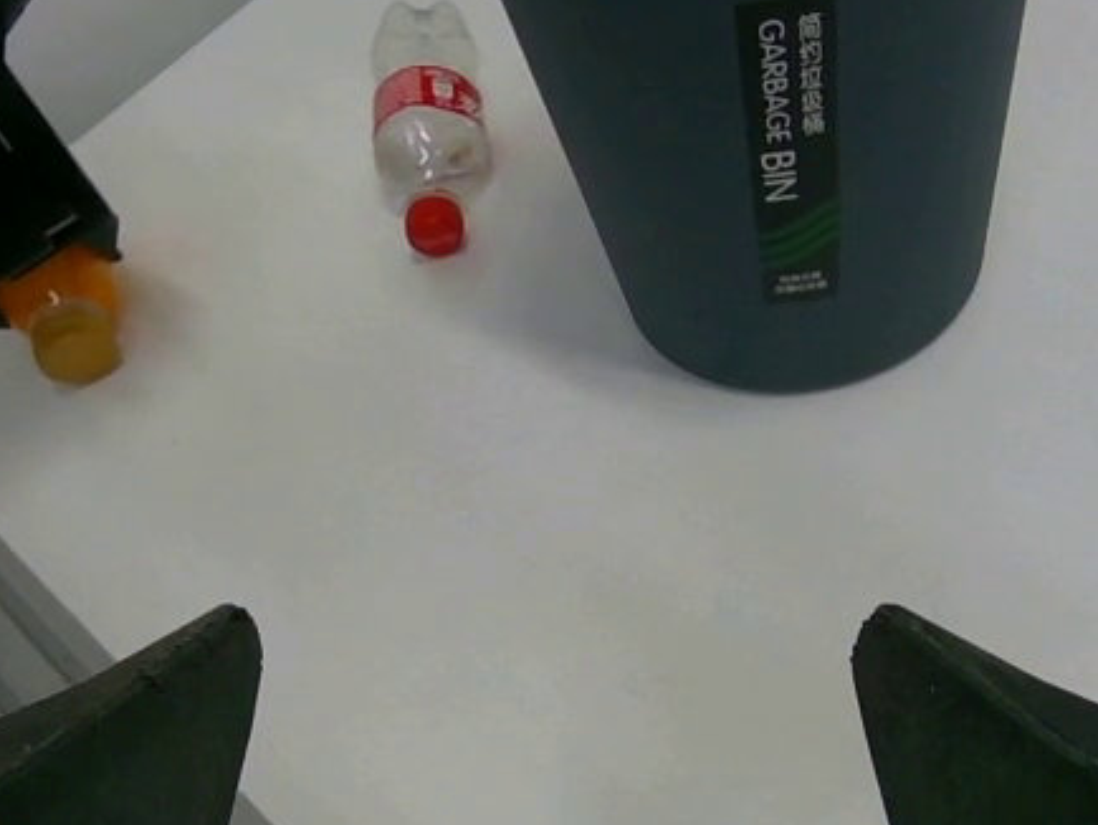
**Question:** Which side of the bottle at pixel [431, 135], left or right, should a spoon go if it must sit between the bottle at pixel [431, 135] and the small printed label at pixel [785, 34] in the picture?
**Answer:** right

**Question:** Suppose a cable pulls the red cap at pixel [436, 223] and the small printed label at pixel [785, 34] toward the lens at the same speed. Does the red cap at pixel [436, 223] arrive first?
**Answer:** no

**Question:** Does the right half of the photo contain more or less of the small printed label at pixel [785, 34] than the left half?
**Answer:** more

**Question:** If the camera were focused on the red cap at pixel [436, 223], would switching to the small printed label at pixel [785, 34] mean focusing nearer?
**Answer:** yes

